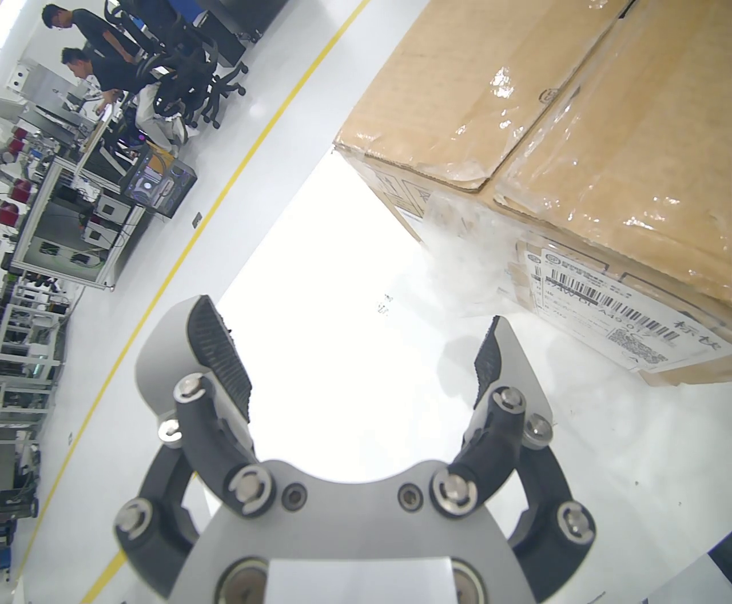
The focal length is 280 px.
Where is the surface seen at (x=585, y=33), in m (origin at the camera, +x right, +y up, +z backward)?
(0.107, 0.127, -0.110)

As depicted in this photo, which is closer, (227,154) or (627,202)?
(627,202)

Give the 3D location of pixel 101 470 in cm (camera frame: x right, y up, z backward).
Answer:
(-206.6, -133.7, -204.3)

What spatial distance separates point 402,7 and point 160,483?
7.475 feet

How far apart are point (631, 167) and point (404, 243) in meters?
0.244

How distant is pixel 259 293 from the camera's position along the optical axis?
44.8 centimetres

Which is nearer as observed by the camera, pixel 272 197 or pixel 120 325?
pixel 272 197

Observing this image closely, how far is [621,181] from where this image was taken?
90mm

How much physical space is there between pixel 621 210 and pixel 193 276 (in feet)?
7.293

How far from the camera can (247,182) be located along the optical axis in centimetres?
184.3

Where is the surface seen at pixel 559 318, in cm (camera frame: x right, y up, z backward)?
(15.2, -1.0, -20.0)

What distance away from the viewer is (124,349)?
2.302 m

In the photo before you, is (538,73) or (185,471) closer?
(185,471)

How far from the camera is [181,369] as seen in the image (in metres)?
0.080

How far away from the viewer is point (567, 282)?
13.3 centimetres

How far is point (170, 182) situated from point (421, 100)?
2.860 metres

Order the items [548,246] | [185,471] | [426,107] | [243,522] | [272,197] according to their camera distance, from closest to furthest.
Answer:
[243,522] < [185,471] < [548,246] < [426,107] < [272,197]

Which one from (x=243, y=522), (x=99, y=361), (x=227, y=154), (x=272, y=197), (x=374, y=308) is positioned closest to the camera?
(x=243, y=522)

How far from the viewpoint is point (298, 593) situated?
4.5 cm

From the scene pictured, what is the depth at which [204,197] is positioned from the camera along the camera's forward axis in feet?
7.123

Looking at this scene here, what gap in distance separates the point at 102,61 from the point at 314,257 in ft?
11.799

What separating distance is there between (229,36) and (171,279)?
249.6 cm

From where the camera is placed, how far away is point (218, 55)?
232.8 cm
